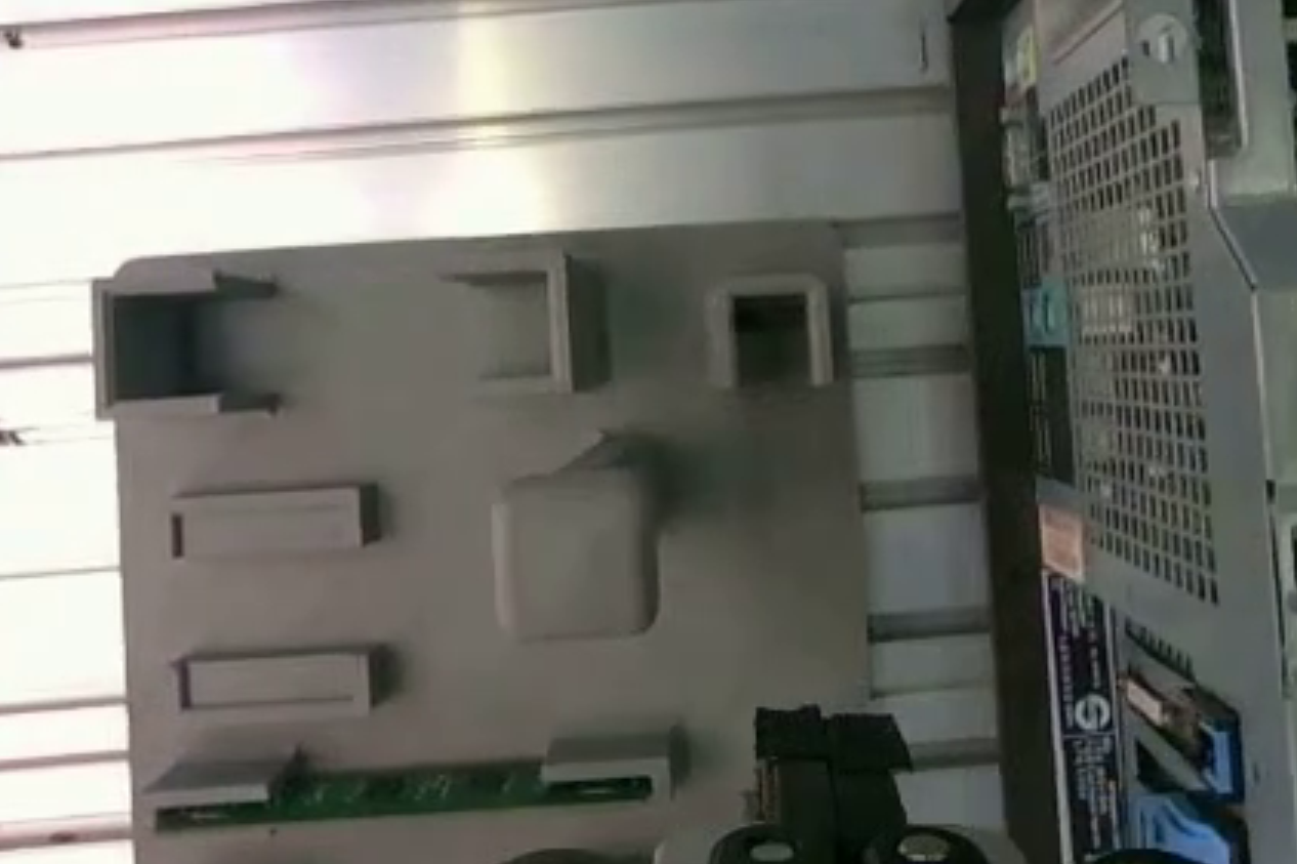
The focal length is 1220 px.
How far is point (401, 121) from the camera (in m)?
0.367
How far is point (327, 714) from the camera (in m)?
0.343
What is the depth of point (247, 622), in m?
0.353
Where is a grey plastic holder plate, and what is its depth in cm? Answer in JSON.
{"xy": [311, 598], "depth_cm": 35.4}
